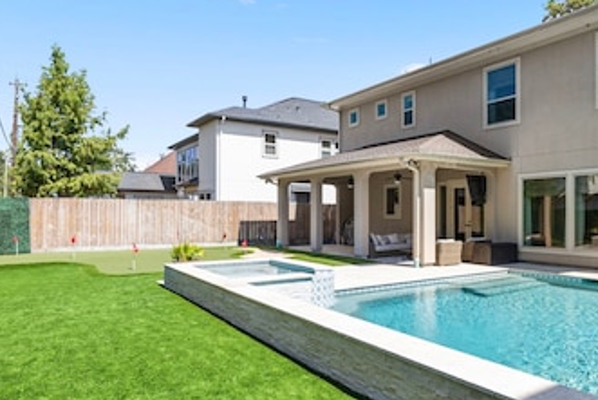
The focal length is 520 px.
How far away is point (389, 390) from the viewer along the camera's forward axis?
4.37 m

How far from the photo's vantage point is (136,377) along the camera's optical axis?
5694mm

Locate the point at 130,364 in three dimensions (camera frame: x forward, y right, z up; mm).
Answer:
(6137, -1885, -1908)

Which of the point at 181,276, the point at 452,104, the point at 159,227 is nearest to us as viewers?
the point at 181,276

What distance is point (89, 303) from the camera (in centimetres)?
1009

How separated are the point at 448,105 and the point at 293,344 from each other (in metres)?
12.5

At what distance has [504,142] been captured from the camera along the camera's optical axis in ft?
46.8

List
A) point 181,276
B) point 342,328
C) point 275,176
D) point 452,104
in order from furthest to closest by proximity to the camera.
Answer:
point 275,176, point 452,104, point 181,276, point 342,328

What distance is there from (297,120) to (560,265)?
20429 millimetres

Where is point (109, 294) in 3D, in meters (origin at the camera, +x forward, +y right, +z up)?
(11.05, -3.76, -1.95)

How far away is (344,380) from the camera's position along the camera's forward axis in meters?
5.09

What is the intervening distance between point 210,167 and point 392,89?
13782 mm

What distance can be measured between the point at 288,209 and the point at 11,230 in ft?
35.7

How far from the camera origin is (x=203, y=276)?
380 inches

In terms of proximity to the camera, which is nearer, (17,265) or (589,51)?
(589,51)

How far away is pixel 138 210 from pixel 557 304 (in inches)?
758

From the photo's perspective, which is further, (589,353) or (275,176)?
(275,176)

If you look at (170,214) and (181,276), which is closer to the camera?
(181,276)

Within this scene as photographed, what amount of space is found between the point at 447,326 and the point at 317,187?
11.2 m

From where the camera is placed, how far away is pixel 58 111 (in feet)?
95.9

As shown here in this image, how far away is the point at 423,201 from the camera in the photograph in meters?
13.6

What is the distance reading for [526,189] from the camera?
1356 centimetres

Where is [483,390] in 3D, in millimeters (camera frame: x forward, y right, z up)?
(3246, 1247, -1285)
